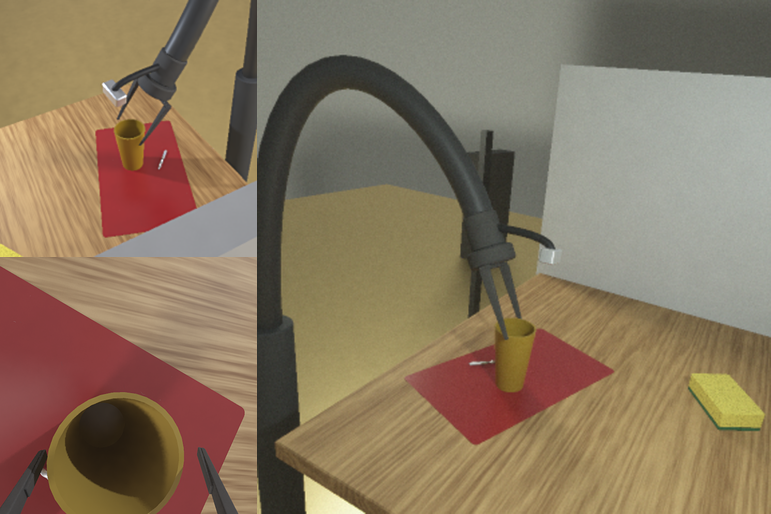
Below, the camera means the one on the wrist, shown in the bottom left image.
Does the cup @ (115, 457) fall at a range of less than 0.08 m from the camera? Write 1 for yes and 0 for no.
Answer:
0
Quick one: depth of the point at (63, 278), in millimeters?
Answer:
221 mm
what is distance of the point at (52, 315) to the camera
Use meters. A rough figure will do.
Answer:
0.22 m
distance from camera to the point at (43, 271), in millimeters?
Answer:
218 mm
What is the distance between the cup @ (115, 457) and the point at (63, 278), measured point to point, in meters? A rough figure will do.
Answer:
0.17 m
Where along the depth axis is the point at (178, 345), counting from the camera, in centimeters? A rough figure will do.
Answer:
24 cm
